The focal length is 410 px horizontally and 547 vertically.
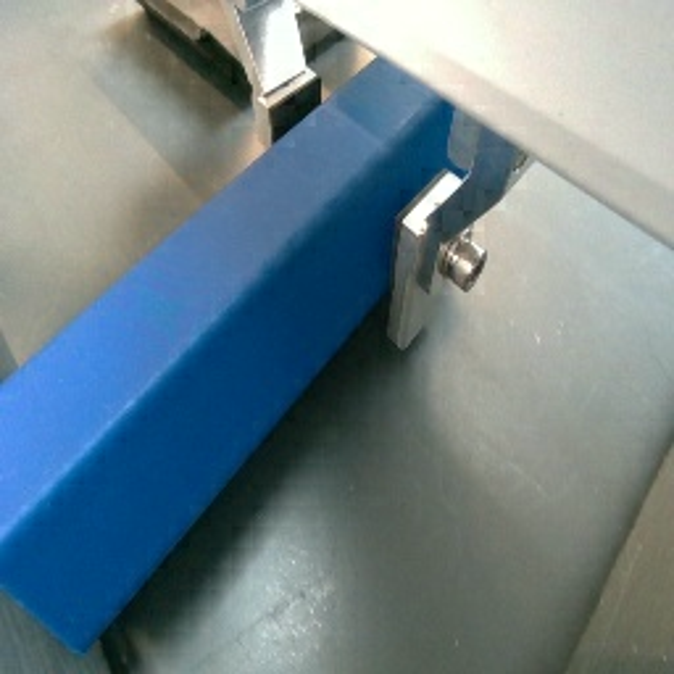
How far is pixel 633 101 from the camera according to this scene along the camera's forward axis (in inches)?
2.12

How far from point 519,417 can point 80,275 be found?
171mm

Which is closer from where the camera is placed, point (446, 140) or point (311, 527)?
point (311, 527)

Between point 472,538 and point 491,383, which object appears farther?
point 491,383

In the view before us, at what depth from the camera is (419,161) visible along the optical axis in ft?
0.452

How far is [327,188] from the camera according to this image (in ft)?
0.395

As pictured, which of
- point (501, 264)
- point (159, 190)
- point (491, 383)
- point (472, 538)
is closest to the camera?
point (472, 538)

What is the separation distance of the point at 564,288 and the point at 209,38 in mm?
167

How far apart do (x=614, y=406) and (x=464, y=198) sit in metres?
0.072

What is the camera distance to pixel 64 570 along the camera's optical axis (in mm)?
92

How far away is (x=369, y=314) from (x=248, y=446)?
2.25 inches

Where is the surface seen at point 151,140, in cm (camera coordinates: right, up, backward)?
(-8.9, 7.4, -20.4)

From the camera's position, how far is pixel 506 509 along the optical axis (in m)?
0.119

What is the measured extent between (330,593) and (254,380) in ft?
0.159

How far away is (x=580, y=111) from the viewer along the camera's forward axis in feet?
0.192

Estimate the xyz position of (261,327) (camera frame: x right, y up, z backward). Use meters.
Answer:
(-0.018, 0.002, -0.112)

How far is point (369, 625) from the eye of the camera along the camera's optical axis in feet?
0.353

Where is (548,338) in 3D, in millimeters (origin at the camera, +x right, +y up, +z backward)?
(77, 0, -143)

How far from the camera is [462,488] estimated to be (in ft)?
0.400

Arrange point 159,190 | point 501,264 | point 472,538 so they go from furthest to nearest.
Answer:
point 159,190 → point 501,264 → point 472,538

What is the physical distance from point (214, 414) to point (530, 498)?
0.092 m

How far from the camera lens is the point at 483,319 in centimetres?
14.8

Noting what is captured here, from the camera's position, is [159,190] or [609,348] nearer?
[609,348]
